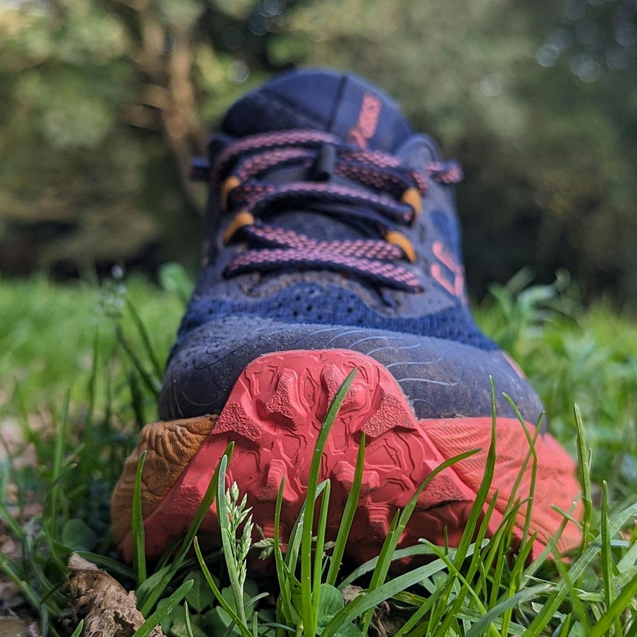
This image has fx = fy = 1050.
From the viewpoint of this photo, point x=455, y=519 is 0.25 m away.
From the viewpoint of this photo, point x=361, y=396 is 0.24 m away.
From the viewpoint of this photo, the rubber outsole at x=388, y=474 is 0.24 m away.
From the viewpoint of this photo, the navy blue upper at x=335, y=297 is 0.30 m away.
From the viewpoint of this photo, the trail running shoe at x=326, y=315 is 0.30 m away.
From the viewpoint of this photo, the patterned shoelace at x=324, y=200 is 0.36 m away.
